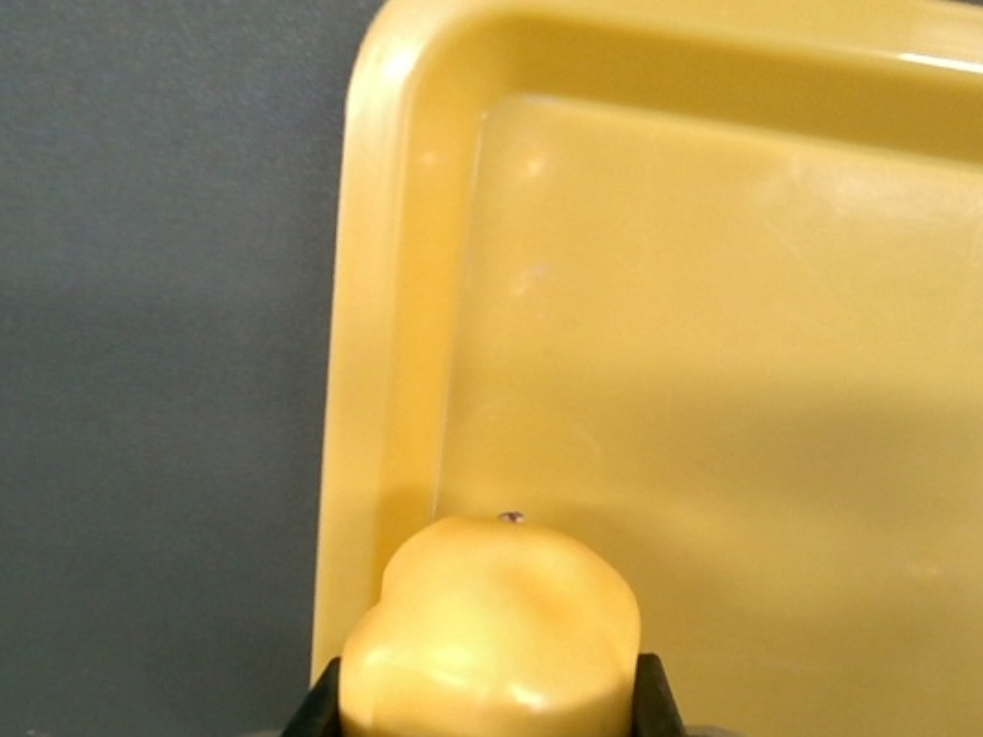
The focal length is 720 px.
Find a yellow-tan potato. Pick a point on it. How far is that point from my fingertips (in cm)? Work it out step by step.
Where the fingertips would meet: at (496, 721), depth ≈ 16.4 cm
Yellow-tan potato: at (492, 693), depth ≈ 12.3 cm
Ahead = object depth − fingertip depth = 12.3 − 16.4 = -4.1 cm
Right of the fingertips ≈ 0.2 cm
Down from the fingertips ≈ -2.0 cm
Straight-line distance = √(ahead² + right² + down²) = √((-4.1)² + 0.2² + (-2.0)²) = 4.6 cm
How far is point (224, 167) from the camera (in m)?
0.177
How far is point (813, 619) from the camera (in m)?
0.206
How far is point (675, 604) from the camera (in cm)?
20.4
